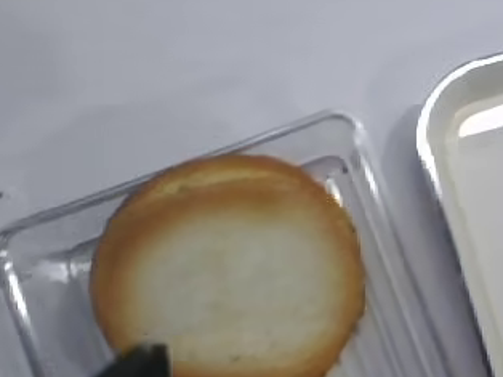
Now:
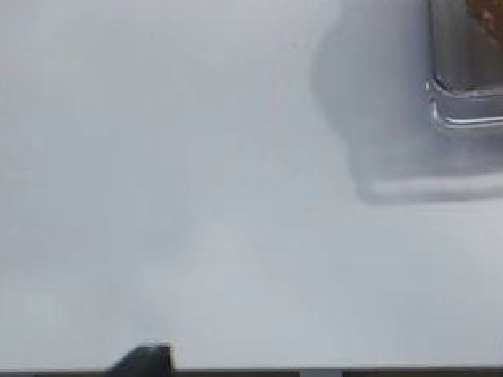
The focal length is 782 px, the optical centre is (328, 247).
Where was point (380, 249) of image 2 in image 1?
out of view
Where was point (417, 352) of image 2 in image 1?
out of view
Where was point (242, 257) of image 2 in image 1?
out of view
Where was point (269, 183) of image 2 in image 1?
out of view
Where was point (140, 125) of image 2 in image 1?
out of view
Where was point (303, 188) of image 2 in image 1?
out of view
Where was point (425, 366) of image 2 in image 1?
out of view
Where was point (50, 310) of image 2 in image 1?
out of view
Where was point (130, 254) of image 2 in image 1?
out of view
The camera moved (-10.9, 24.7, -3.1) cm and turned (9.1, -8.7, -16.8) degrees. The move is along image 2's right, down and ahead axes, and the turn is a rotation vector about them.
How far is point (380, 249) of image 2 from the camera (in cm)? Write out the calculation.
In image 1: out of view, so can't triangulate
Estimated depth: about 30.9 cm
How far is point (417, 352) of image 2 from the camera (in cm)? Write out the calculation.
In image 1: out of view, so can't triangulate
Estimated depth: about 29.7 cm
